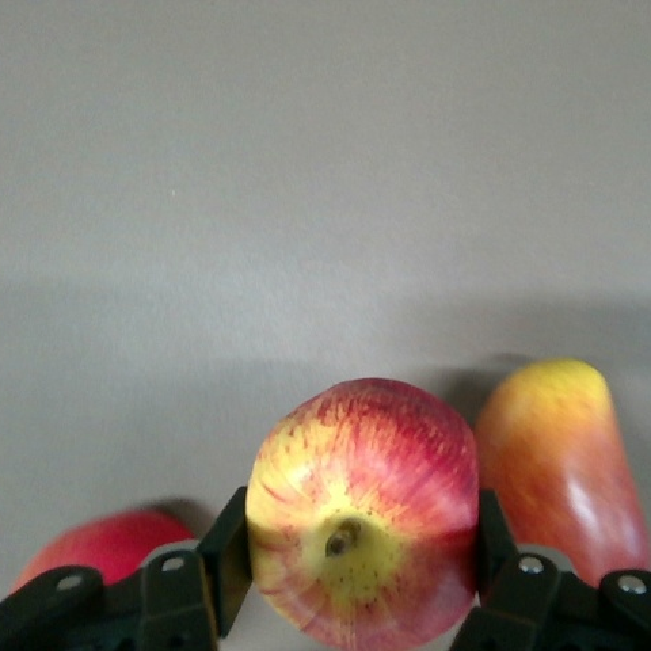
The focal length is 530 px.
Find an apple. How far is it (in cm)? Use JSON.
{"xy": [362, 487], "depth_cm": 12.9}
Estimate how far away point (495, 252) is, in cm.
24.1
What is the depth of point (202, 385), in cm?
25.7
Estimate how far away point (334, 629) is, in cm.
13.2
